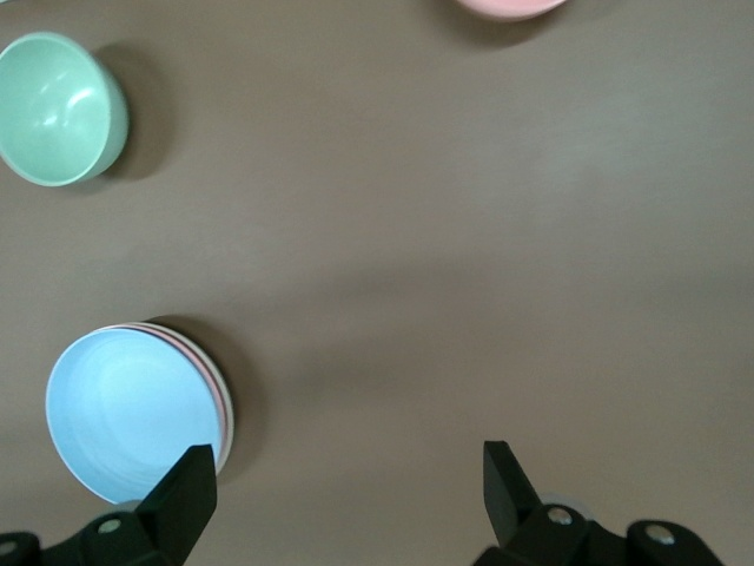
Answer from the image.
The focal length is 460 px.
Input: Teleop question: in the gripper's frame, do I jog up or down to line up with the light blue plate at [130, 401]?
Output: You'd move down.
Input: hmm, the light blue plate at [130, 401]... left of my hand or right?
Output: left
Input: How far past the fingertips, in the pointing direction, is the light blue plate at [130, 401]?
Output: I'd say 29.8 centimeters.
